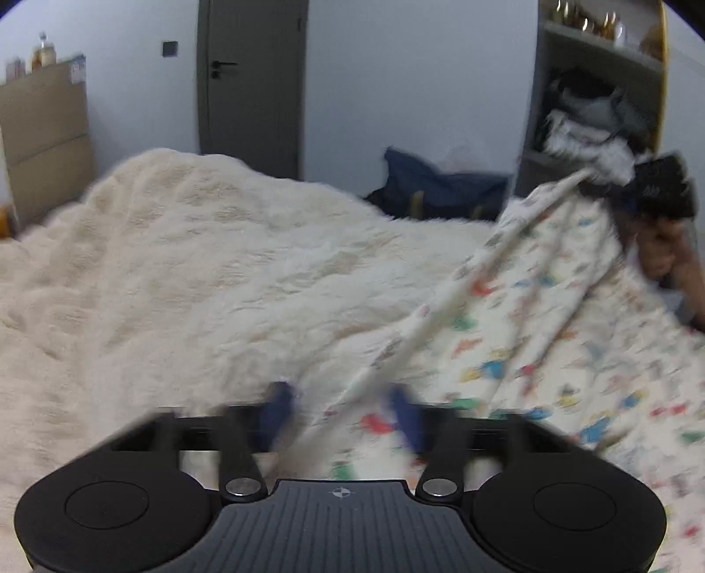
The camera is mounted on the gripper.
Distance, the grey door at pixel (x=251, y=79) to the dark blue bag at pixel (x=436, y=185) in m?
1.238

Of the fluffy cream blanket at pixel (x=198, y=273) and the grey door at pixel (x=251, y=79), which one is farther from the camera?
grey door

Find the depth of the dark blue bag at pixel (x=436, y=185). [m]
1.168

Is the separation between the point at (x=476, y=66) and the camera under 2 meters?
yes

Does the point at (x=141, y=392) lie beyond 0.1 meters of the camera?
yes

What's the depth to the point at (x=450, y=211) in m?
1.168

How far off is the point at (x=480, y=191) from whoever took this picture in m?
1.139

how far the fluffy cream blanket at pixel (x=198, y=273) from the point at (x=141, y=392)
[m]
0.129

